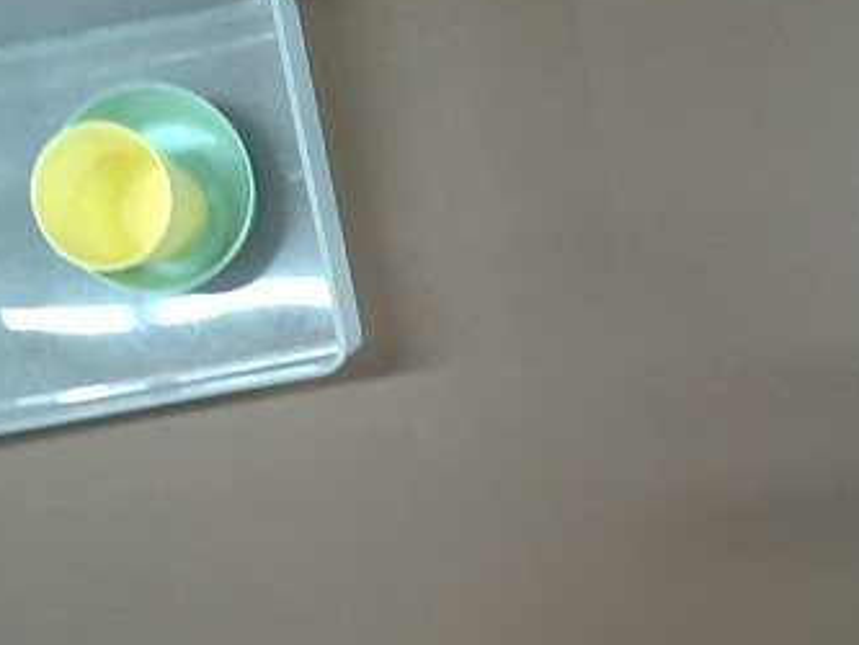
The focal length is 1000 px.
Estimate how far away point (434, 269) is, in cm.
62.2
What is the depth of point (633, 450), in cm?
63.6
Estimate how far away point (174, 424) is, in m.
0.630
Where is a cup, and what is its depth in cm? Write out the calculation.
Pixel: (117, 210)
Endpoints: (44, 150), (173, 254)
Size in the image = √((173 - 44)² + (254 - 150)²) = 166 px
Physical size ≈ 8.7 cm
Depth = focal length × physical size / size in the image = 1000 × 8.7 / 166 = 52.4 cm
